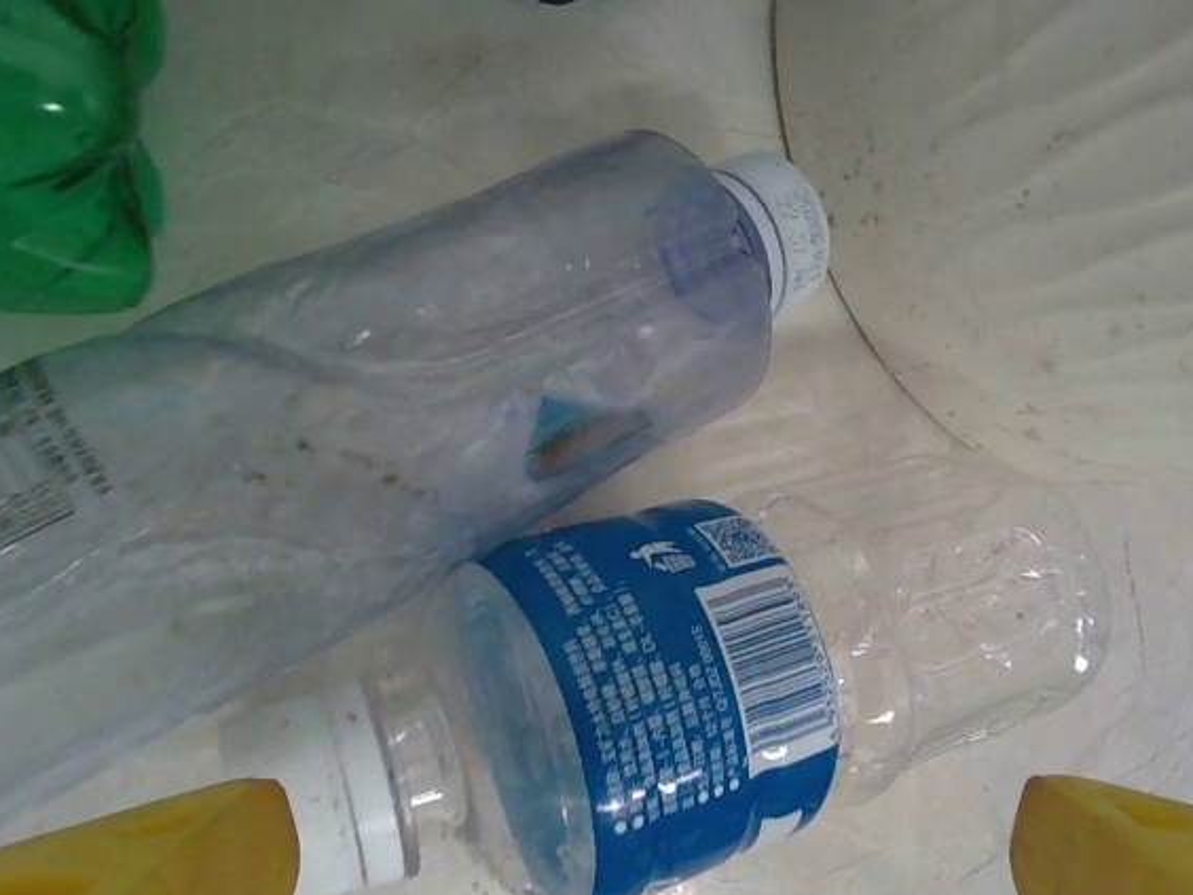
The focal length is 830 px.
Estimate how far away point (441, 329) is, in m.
0.12
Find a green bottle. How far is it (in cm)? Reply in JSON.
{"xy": [56, 149], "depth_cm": 10.0}
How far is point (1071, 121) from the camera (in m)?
0.14
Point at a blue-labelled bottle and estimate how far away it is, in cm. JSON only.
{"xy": [680, 720], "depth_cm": 11.8}
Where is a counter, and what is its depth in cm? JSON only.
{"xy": [1166, 637], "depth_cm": 27.6}
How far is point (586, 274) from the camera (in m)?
0.13
